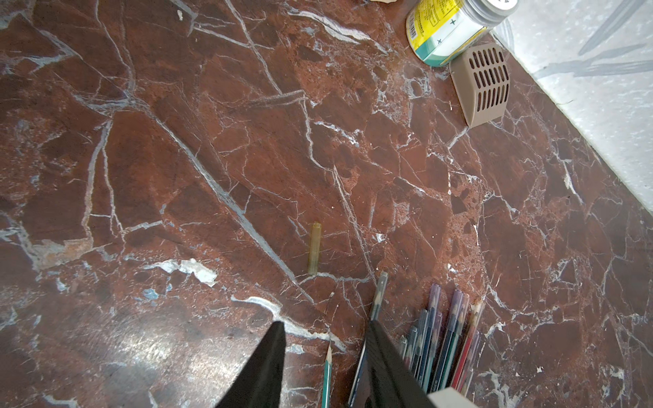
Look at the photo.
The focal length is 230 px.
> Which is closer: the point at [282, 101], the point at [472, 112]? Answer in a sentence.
The point at [282, 101] is in front.
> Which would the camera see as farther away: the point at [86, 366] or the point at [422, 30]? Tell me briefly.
The point at [422, 30], I'd say.
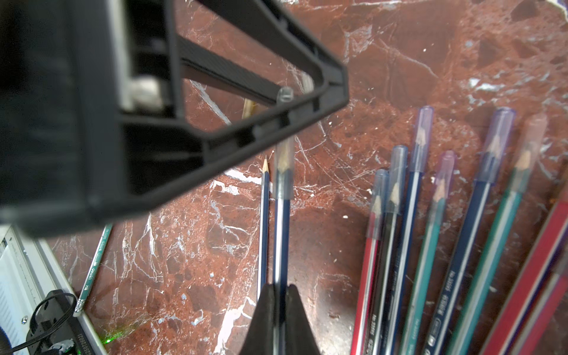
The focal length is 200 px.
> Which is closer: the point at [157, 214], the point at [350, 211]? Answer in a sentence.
The point at [350, 211] is in front.
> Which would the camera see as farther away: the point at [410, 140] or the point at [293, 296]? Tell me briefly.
The point at [410, 140], I'd say.
